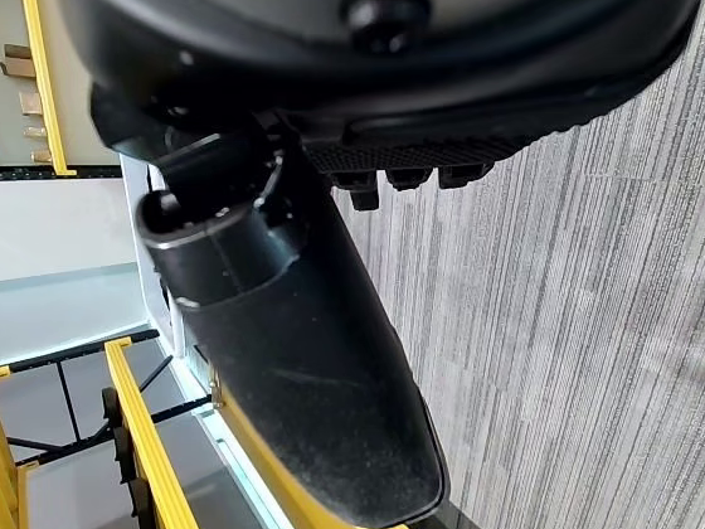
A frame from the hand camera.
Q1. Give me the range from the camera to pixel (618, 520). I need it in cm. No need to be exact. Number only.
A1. 65

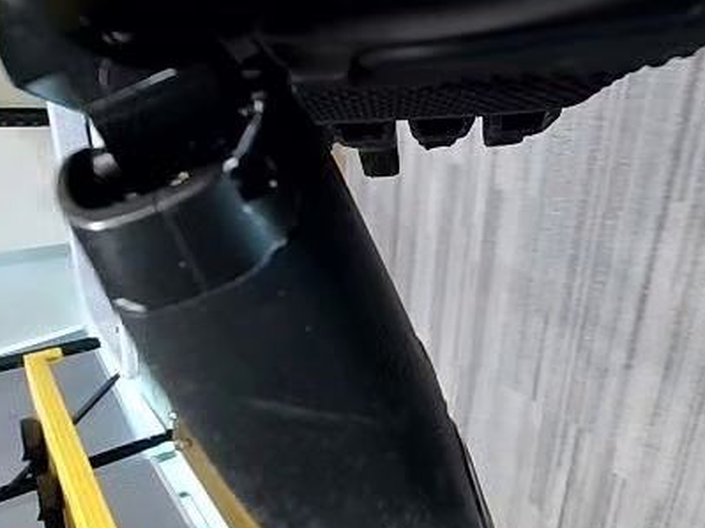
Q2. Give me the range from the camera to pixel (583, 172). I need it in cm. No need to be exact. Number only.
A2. 71

